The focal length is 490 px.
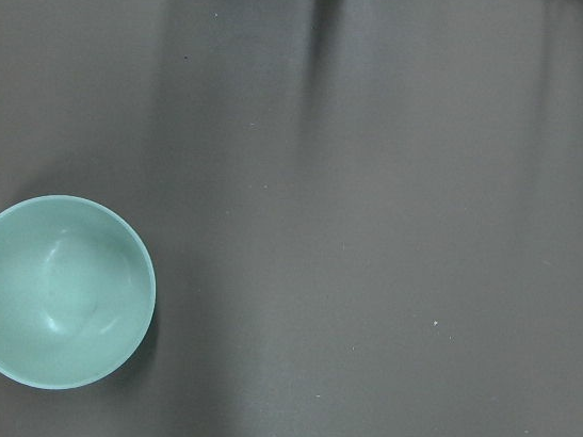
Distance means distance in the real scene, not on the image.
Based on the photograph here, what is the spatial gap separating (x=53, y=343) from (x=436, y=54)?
39.0 cm

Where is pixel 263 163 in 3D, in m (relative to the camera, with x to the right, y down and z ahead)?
(-0.023, -0.046, 0.409)

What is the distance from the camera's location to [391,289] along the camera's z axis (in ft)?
1.357

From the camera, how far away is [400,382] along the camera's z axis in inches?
16.27

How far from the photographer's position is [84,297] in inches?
15.73

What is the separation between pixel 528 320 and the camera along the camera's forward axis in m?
0.419

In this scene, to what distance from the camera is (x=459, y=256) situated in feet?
1.367

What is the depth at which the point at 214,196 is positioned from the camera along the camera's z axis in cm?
40.7

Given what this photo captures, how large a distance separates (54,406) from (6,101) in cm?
24.9

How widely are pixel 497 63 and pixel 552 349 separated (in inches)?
9.79

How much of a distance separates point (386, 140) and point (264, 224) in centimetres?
12.4

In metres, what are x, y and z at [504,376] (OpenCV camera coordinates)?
(0.180, 0.134, 0.418)

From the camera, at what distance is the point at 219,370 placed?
40.6 cm

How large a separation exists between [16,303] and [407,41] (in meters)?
0.380

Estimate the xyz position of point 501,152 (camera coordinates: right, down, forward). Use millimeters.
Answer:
(179, -56, 419)

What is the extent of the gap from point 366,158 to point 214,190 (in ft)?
0.424

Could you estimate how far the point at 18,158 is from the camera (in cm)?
39.9

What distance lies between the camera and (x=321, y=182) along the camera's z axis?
411 mm
